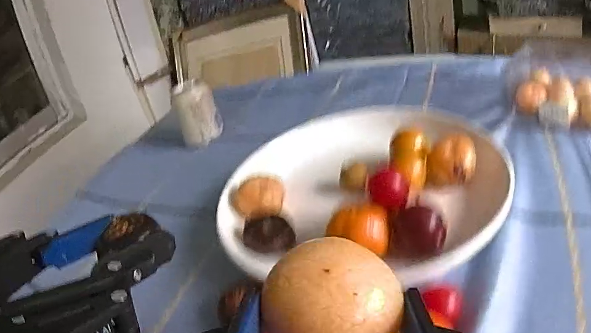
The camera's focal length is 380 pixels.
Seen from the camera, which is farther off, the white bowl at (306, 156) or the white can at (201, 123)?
white can
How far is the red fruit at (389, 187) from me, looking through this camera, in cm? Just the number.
25.6
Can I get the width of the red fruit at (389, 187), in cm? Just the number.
2.9
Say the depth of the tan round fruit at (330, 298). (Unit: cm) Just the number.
10.0
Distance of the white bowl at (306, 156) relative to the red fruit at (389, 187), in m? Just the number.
0.172
